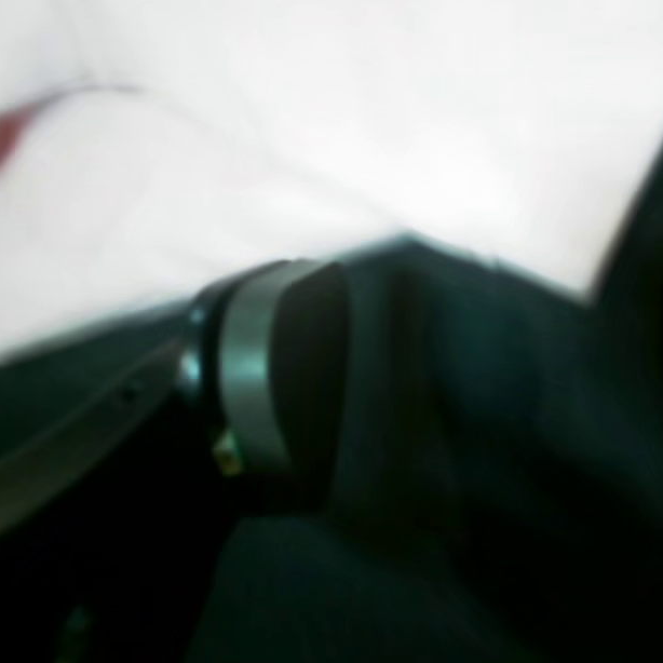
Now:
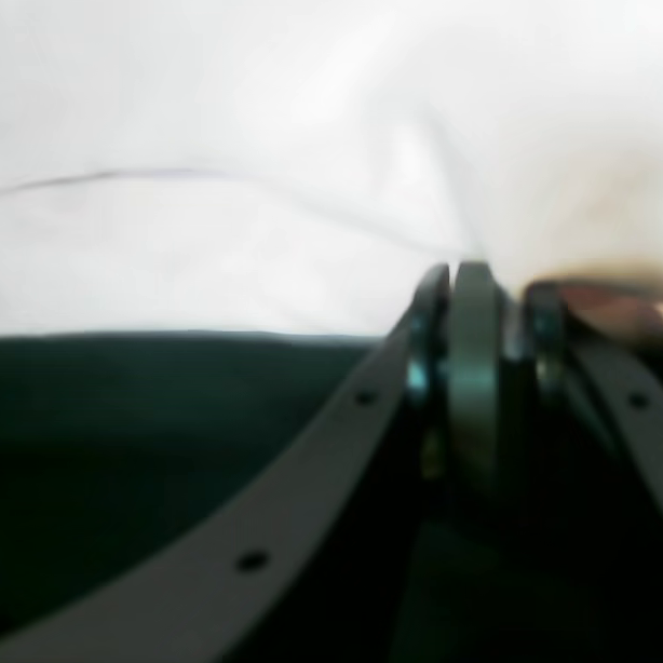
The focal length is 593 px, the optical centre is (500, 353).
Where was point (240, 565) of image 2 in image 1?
on the gripper
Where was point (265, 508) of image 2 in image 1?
on the gripper
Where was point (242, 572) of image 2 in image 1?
on the gripper
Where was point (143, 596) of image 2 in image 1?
on the gripper
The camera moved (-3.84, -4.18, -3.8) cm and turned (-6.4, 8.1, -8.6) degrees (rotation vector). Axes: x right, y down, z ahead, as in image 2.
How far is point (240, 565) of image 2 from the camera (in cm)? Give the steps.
Match in image 1: it moves with the camera, so can't triangulate
Estimated depth ≈ 5.9 cm
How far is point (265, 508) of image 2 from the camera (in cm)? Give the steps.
Match in image 1: it moves with the camera, so can't triangulate
Estimated depth ≈ 6.6 cm
